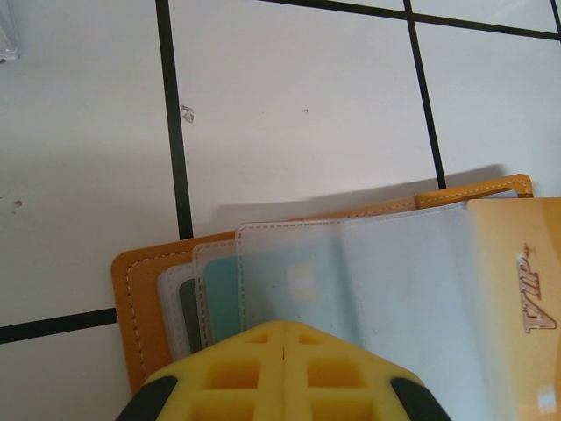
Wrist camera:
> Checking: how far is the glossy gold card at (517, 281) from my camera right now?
The depth is 5.0 inches.
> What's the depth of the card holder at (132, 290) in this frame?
It's roughly 3.6 inches from the lens.
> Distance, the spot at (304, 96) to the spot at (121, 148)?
Somewhere around 2.5 inches.
